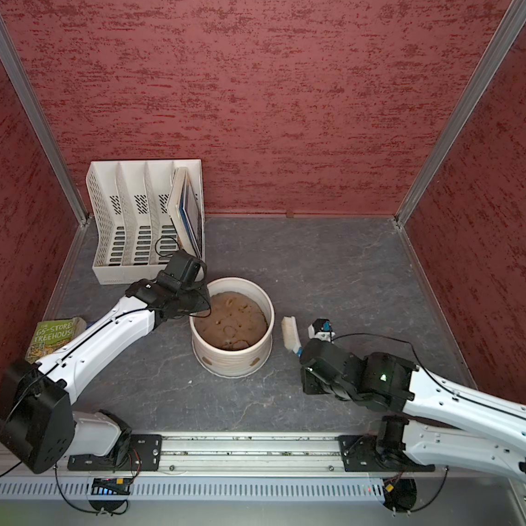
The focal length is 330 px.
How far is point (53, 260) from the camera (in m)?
1.08
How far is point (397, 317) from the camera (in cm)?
98.8
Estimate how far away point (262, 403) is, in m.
0.83
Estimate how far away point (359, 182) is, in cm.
116.5
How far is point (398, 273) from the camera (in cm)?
108.3
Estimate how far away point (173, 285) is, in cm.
63.5
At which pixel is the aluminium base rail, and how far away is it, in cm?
(183, 455), 76.6 cm
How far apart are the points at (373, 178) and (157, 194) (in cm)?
73.6
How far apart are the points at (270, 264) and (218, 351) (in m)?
0.44
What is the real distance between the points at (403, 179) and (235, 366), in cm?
85.7
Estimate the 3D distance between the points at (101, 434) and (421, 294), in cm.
95.7
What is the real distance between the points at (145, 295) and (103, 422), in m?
0.26
